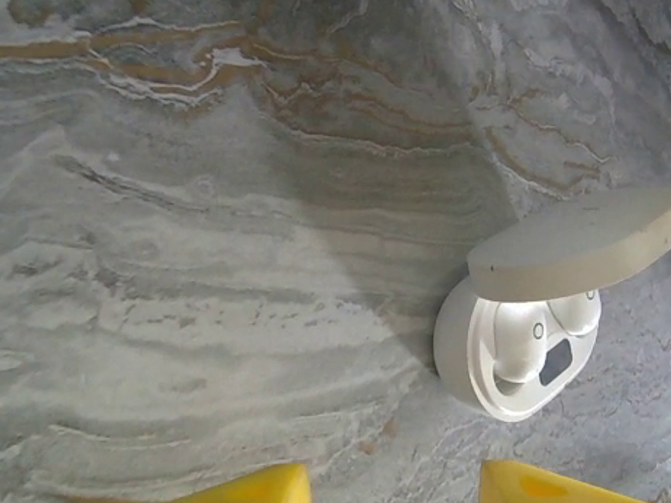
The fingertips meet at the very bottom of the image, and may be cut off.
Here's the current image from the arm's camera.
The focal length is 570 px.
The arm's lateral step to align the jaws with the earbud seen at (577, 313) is 0.05 metres to the right.
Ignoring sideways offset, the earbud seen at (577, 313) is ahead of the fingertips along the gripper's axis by 0.07 metres.
